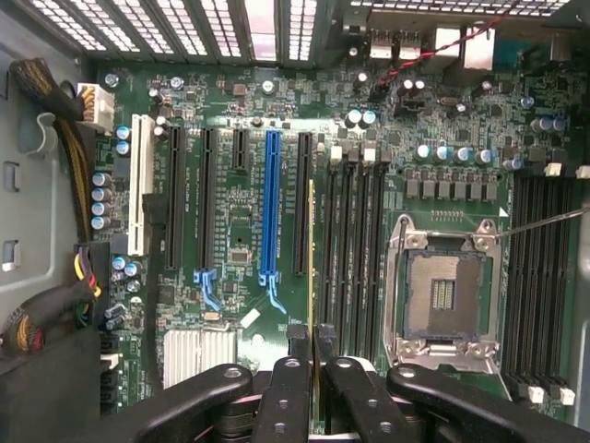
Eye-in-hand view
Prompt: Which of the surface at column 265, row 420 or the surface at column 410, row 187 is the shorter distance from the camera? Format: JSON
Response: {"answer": "surface at column 265, row 420"}

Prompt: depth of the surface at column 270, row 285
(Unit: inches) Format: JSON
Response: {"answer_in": 8.8}

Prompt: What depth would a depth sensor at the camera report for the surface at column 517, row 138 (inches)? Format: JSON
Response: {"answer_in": 9.4}

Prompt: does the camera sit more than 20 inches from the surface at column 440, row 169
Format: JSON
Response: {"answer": false}

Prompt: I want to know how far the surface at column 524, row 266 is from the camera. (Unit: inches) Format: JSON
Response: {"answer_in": 9.4}

